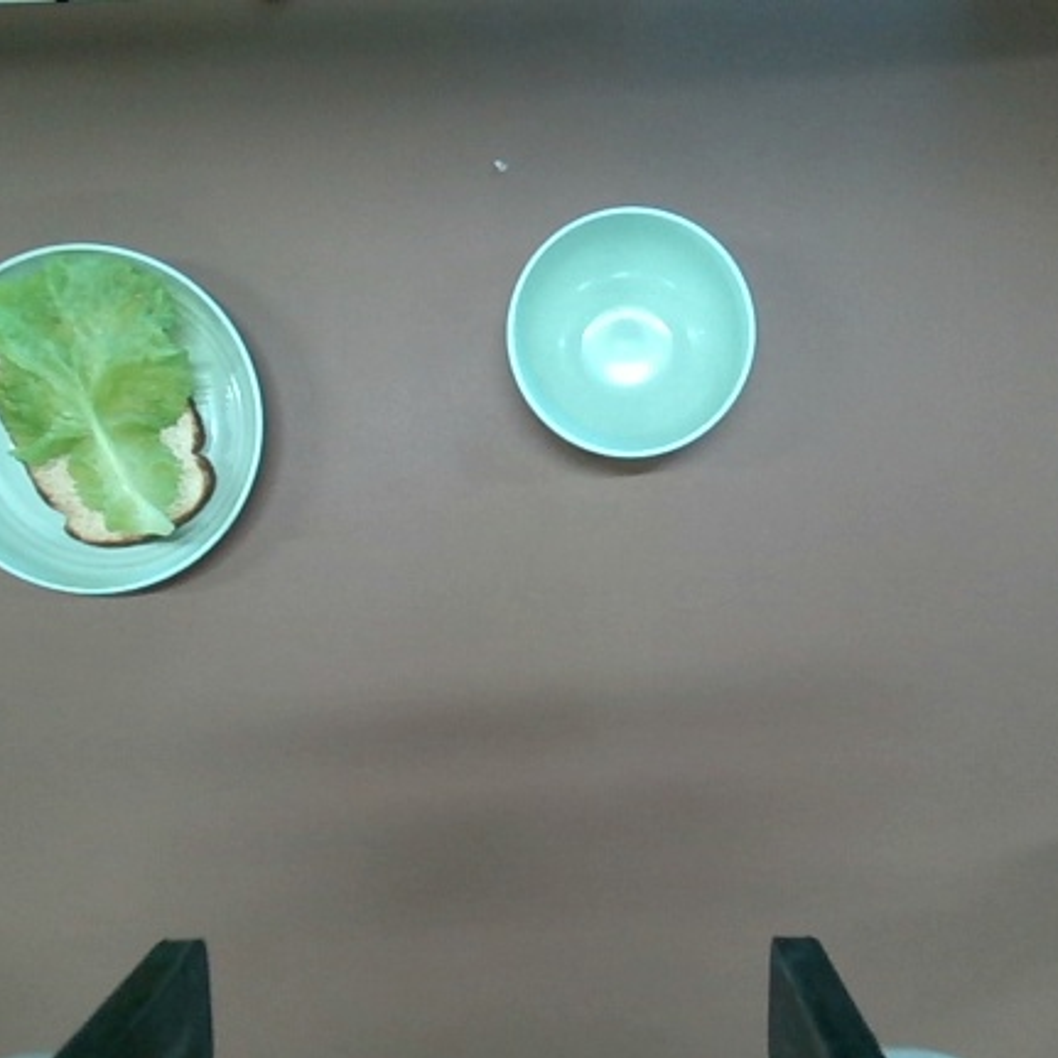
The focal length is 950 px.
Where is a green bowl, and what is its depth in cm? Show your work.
Position in the image: (629, 317)
Opposite edges: (543, 420), (720, 243)
Size in pixels = sqrt((720 - 543)**2 + (420 - 243)**2) = 250 px
Real size ~ 13.6 cm
Distance = focal length * real size / size in pixels = 950 * 13.6 / 250 = 51.7 cm
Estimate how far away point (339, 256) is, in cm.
56.4
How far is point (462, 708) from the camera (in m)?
0.585
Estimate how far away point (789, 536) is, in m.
0.581
